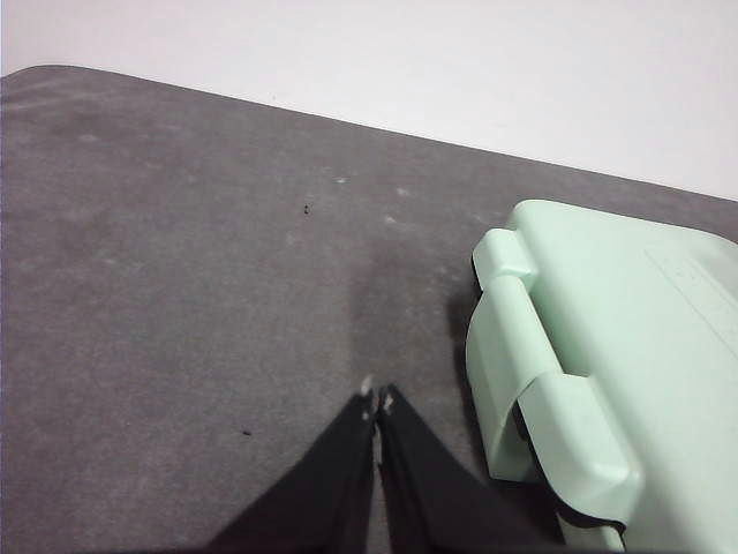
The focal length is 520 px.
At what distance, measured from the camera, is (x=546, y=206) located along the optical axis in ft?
1.12

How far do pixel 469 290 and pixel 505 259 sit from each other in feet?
0.39

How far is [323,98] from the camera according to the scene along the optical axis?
2.226 ft

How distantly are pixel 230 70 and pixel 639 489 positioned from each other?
0.64 metres

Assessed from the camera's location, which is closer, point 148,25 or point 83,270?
point 83,270

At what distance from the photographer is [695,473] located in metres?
0.17

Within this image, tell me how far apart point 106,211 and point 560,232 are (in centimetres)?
31.5

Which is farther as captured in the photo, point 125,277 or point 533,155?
point 533,155

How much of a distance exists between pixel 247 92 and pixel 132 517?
1.885 ft

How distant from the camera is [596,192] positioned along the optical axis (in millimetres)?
666

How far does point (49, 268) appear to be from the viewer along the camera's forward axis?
0.32 metres

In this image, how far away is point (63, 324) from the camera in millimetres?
283

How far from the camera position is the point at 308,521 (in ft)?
0.23

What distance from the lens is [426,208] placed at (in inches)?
20.26

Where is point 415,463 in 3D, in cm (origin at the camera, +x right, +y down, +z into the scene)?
(0.6, 3.0, 8.4)

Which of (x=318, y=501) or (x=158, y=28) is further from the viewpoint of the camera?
(x=158, y=28)

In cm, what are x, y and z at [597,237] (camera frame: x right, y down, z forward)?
(13.2, -2.4, 31.5)

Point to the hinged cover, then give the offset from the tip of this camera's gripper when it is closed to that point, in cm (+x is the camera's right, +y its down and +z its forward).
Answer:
[610, 357], offset (9.4, 0.3, 9.2)
